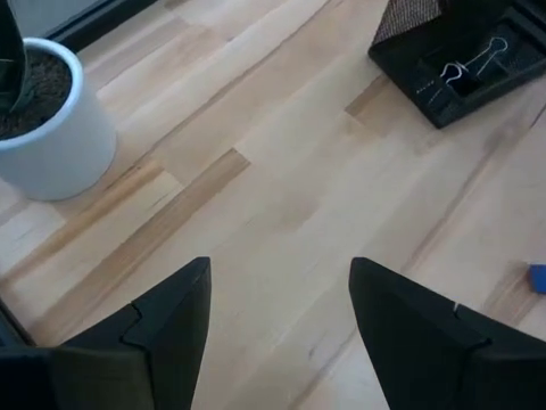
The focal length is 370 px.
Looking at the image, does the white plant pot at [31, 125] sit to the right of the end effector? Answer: no
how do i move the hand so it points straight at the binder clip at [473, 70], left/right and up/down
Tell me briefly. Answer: That's 17.5 centimetres right and 6.0 centimetres up.
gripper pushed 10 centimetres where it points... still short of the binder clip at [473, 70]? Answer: yes
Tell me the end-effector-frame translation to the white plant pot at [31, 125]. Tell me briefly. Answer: It's 14.8 centimetres left, 2.6 centimetres up and 13.7 centimetres forward.
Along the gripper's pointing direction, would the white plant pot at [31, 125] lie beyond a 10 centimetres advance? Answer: yes
